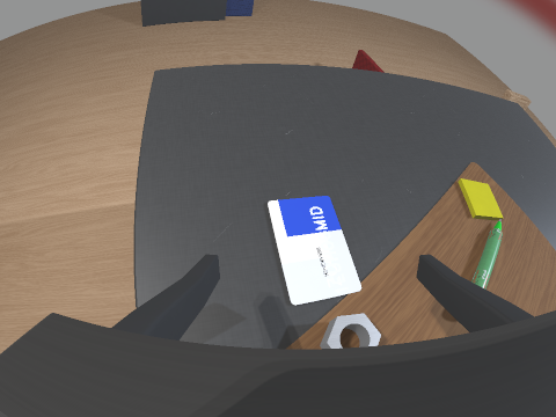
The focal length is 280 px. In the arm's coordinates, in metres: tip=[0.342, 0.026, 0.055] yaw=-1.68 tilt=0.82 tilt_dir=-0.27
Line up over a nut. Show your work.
Nut: at (357, 327)
Going straight down, the gripper lands at: (301, 298)
Gap right in the picture: about 0.036 m
Gap up in the picture: about -0.022 m
Picture right, in the arm's axes = (cos(yaw), sin(yaw)) = (cos(-1.68), sin(-1.68)) = (-0.109, -0.994)
Picture up, in the arm's axes = (-sin(yaw), cos(yaw)) = (0.994, -0.109)
Move = gap right * picture right + gap up * picture up = 0.036 * (-0.109, -0.994) + (-0.022) * (0.994, -0.109) = (-0.026, -0.033) m
New position = tip + move = (0.342, 0.026) + (-0.026, -0.033) = (0.316, -0.007) m
Distance to move = sqrt((-0.026)^2 + (-0.033)^2) = 0.042 m
Lined up to begin with (within 0.02 m)? 0.042 >= 0.02, so no
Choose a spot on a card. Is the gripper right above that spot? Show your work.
Card: at (312, 249)
Going straight down, the gripper lands at: (301, 298)
Gap right in the picture: about 0.009 m
Gap up in the picture: about 0.037 m
Picture right, in the arm's axes = (cos(yaw), sin(yaw)) = (cos(-1.68), sin(-1.68)) = (-0.109, -0.994)
Picture up, in the arm's axes = (-sin(yaw), cos(yaw)) = (0.994, -0.109)
Move = gap right * picture right + gap up * picture up = 0.009 * (-0.109, -0.994) + 0.037 * (0.994, -0.109) = (0.036, -0.013) m
New position = tip + move = (0.342, 0.026) + (0.036, -0.013) = (0.378, 0.013) m
Distance to move = sqrt(0.036^2 + (-0.013)^2) = 0.038 m
Lined up (within 0.02 m)? 0.038 >= 0.02, so no
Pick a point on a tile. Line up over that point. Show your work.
Tile: at (480, 199)
Going straight down, the gripper lands at: (301, 298)
Gap right in the picture: about 0.208 m
Gap up in the picture: about 0.110 m
Picture right, in the arm's axes = (cos(yaw), sin(yaw)) = (cos(-1.68), sin(-1.68)) = (-0.109, -0.994)
Picture up, in the arm's axes = (-sin(yaw), cos(yaw)) = (0.994, -0.109)
Move = gap right * picture right + gap up * picture up = 0.208 * (-0.109, -0.994) + 0.110 * (0.994, -0.109) = (0.087, -0.219) m
New position = tip + move = (0.342, 0.026) + (0.087, -0.219) = (0.429, -0.193) m
Distance to move = sqrt(0.087^2 + (-0.219)^2) = 0.236 m
Lined up to begin with (within 0.02 m)? 0.236 >= 0.02, so no
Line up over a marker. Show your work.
Marker: at (488, 256)
Going straight down, the gripper lands at: (301, 298)
Gap right in the picture: about 0.178 m
Gap up in the picture: about 0.034 m
Picture right, in the arm's axes = (cos(yaw), sin(yaw)) = (cos(-1.68), sin(-1.68)) = (-0.109, -0.994)
Picture up, in the arm's axes = (-sin(yaw), cos(yaw)) = (0.994, -0.109)
Move = gap right * picture right + gap up * picture up = 0.178 * (-0.109, -0.994) + 0.034 * (0.994, -0.109) = (0.014, -0.181) m
New position = tip + move = (0.342, 0.026) + (0.014, -0.181) = (0.356, -0.155) m
Distance to move = sqrt(0.014^2 + (-0.181)^2) = 0.182 m
Lined up to begin with (within 0.02 m)? 0.182 >= 0.02, so no
